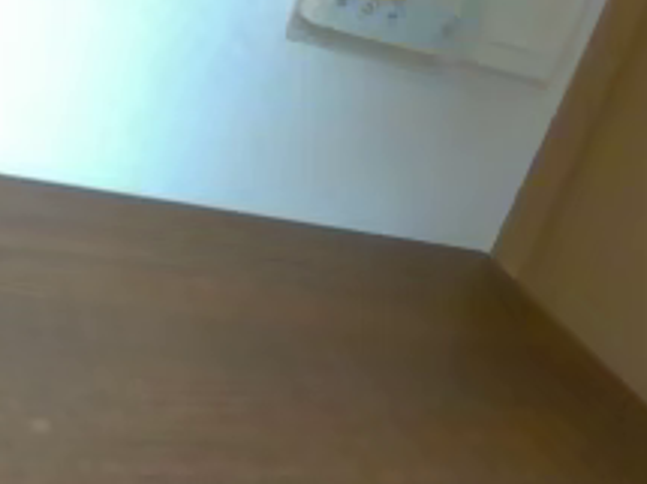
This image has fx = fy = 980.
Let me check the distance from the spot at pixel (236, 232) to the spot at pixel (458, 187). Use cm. 20.1 cm
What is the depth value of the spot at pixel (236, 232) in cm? Close to 67.4 cm.
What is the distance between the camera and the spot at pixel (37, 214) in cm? Roughly 58.9 cm from the viewpoint.
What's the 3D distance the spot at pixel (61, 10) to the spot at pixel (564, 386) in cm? I'd say 39.1 cm.
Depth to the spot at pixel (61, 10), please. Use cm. 59.1 cm from the camera.
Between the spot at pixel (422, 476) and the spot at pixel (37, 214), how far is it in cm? Roughly 28.1 cm.
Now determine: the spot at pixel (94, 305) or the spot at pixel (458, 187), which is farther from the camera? The spot at pixel (458, 187) is deeper.
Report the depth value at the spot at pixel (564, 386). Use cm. It's about 63.6 cm away.
